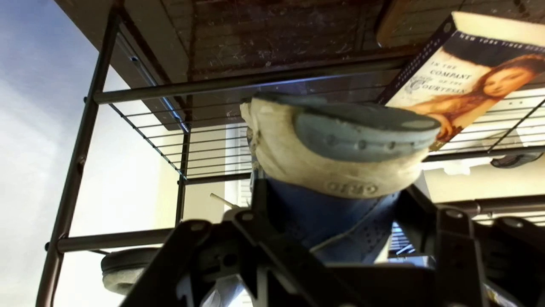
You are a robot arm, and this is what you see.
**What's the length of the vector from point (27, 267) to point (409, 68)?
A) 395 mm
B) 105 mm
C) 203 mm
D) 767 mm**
D)

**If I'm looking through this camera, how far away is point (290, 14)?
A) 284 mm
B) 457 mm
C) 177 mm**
B)

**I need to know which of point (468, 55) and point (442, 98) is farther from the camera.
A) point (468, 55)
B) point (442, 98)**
B)

